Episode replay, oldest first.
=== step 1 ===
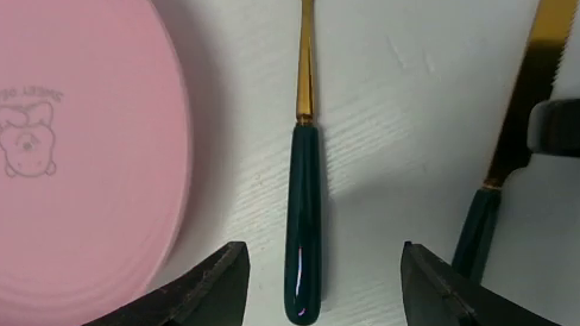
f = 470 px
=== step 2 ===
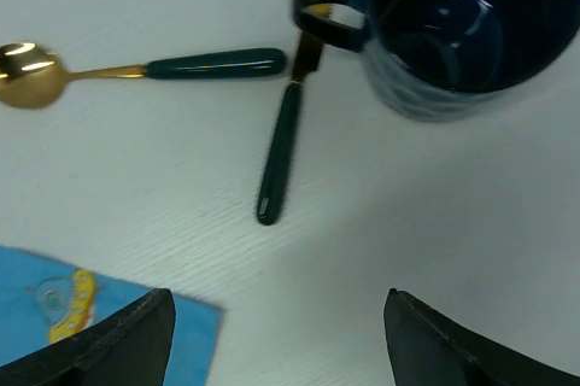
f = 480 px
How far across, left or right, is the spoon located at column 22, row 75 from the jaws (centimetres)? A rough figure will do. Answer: Around 17 cm to the left.
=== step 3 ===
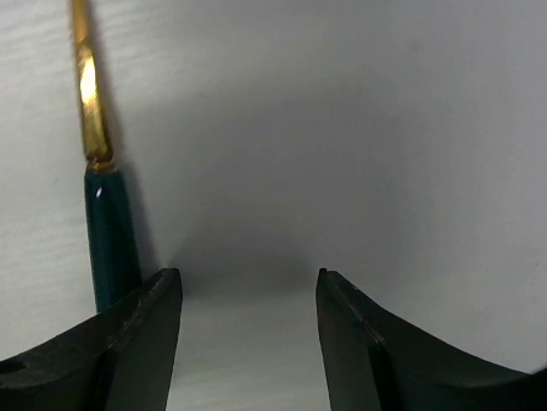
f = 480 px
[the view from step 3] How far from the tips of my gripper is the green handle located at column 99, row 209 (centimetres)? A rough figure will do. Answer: Around 5 cm to the green handle located at column 99, row 209.
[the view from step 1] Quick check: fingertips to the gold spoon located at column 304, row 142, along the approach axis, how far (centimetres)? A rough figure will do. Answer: 6 cm forward.
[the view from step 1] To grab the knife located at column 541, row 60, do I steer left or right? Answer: The knife located at column 541, row 60? right.
